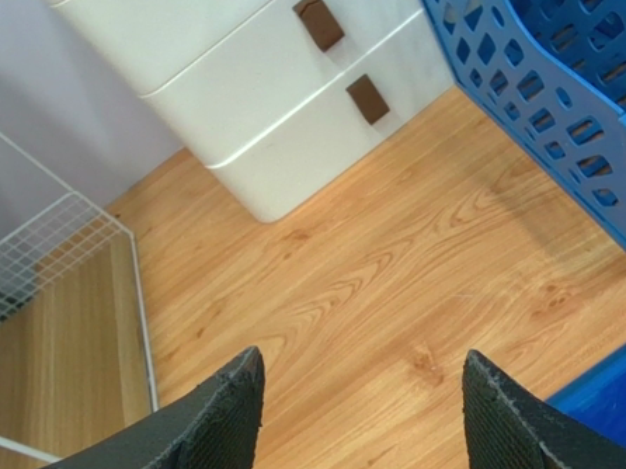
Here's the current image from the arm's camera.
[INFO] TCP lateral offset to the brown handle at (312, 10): Left: 40 mm
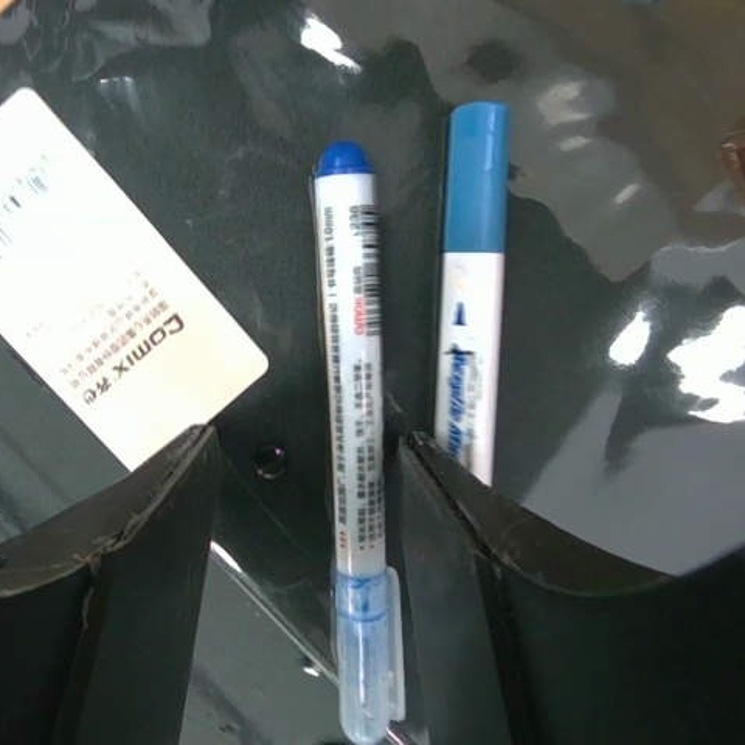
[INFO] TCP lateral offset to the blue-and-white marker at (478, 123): Right: 36 mm
